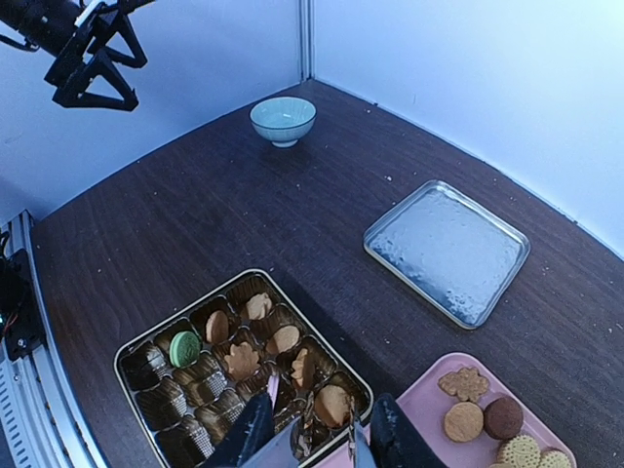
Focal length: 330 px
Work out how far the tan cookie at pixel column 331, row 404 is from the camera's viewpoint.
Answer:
~26.1 cm
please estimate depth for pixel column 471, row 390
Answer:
~28.2 cm
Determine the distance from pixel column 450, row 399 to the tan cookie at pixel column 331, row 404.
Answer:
~12.6 cm
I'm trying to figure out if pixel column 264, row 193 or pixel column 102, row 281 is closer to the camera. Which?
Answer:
pixel column 102, row 281
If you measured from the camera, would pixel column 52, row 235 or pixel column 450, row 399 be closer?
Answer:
pixel column 450, row 399
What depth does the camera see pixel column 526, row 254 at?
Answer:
~39.2 cm
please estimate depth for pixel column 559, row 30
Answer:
~33.2 cm
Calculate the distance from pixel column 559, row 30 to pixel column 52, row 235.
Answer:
~85.8 cm
